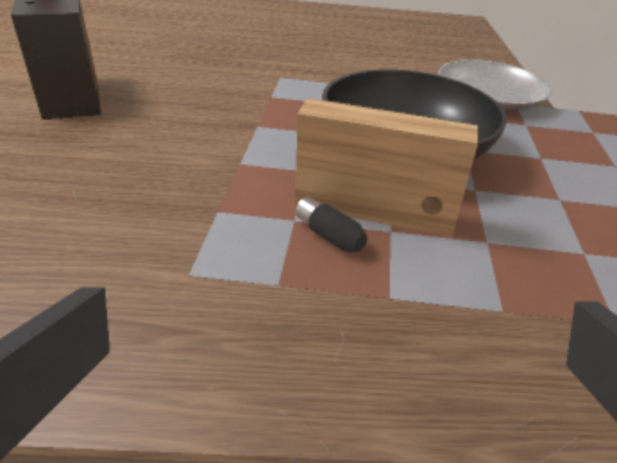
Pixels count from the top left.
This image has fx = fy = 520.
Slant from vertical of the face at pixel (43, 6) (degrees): 88
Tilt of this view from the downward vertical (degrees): 52
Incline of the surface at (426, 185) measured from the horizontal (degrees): 90
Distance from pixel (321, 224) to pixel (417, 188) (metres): 0.056
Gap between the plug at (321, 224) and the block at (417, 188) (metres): 0.005
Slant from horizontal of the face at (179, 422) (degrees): 0
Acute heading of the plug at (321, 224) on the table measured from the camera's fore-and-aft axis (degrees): 46
